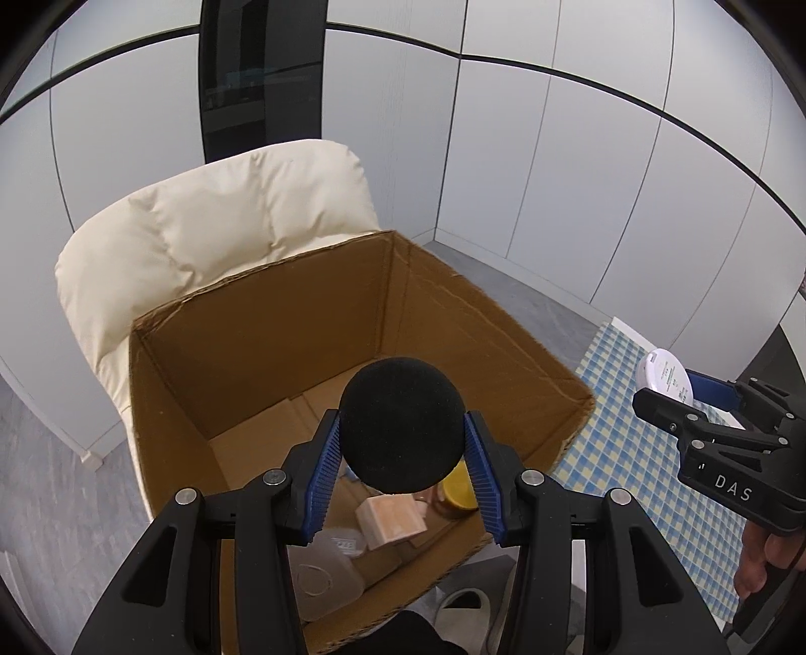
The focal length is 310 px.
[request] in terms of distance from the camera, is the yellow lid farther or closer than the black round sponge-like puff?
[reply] farther
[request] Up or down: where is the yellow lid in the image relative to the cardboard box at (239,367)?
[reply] down
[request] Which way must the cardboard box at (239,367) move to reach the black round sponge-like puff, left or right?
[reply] right
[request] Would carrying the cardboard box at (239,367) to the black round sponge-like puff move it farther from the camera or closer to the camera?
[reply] closer
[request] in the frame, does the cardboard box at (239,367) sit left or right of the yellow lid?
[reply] left
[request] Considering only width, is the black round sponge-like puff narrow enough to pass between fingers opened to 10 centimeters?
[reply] yep
